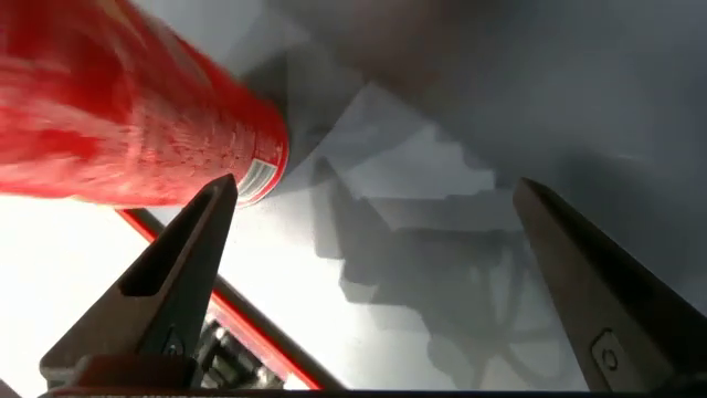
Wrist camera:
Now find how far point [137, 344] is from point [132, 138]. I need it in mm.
53mm
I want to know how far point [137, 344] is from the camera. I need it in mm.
67mm
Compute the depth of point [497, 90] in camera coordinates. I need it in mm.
209mm
